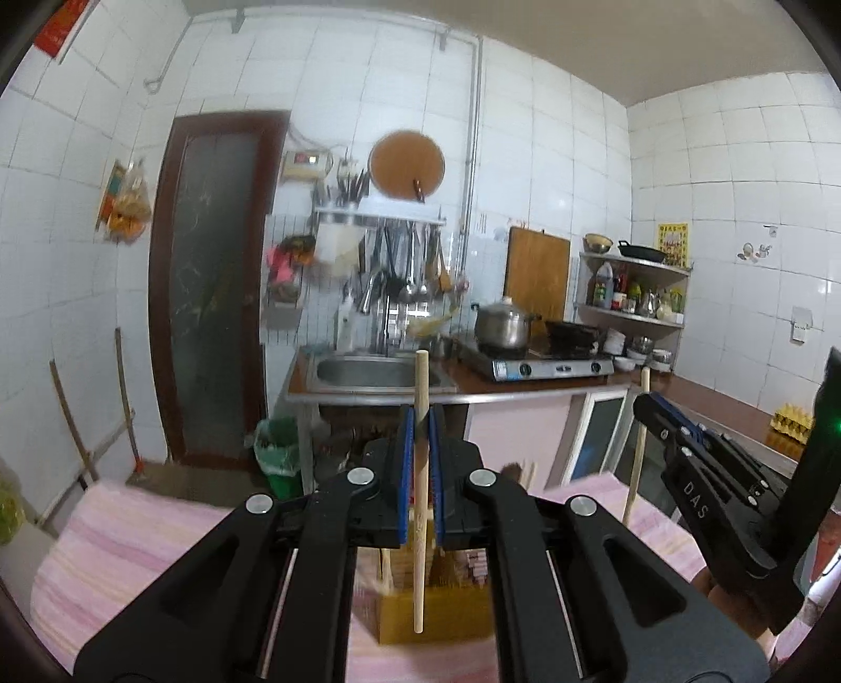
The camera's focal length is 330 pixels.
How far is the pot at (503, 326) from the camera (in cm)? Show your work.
True size: about 26.8 cm
Edge pixels: (474, 328), (537, 319)
Size in pixels = sqrt((537 - 474)^2 + (328 - 319)^2) = 64 px
Depth = focal length * true size / size in pixels = 330 * 26.8 / 64 = 138.2 cm
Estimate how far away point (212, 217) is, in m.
1.21
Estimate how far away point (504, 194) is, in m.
1.57
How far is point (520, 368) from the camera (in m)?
1.20
